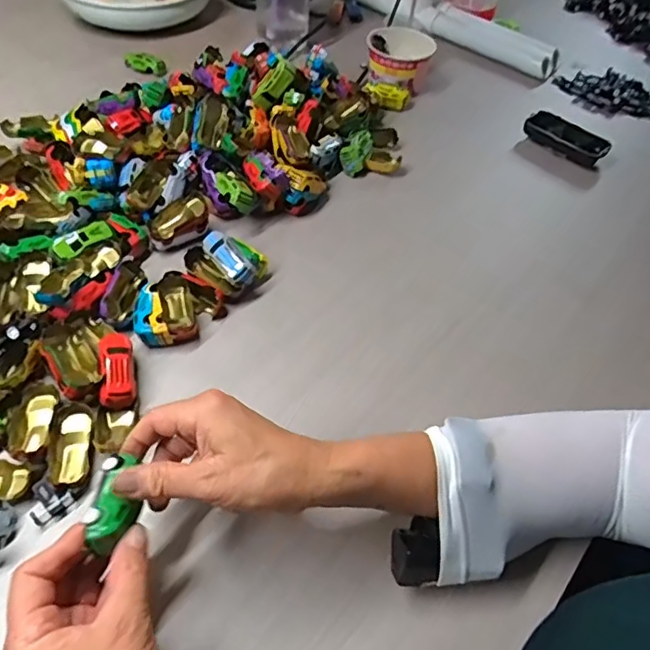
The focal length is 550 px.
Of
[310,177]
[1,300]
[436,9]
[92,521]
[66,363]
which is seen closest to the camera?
[92,521]

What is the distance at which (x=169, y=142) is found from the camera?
65.4cm

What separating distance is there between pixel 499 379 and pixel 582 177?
12.11 inches

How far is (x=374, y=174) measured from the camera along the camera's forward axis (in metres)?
0.687

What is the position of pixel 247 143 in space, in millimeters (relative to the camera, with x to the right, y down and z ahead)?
(-91, -211, 643)

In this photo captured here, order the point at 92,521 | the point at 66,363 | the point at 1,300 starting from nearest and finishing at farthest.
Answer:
the point at 92,521 → the point at 66,363 → the point at 1,300

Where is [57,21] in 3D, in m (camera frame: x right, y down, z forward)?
(-0.423, -0.479, 0.874)

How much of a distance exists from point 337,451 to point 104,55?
2.489ft

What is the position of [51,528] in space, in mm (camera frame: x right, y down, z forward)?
(-200, 148, 403)

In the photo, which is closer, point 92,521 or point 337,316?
point 92,521

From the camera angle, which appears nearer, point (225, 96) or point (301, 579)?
point (301, 579)

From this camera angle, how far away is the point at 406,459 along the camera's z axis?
345 millimetres

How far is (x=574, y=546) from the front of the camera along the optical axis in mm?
387

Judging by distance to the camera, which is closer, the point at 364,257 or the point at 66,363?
the point at 66,363

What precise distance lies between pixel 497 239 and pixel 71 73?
0.639 metres

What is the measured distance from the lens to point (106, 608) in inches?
11.38

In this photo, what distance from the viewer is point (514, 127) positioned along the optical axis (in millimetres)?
723

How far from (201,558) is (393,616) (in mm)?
140

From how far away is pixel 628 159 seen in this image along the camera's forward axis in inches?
26.83

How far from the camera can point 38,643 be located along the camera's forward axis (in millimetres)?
277

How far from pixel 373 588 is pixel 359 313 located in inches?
10.41

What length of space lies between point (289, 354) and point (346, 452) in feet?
0.589

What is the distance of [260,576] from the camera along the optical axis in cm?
39.0
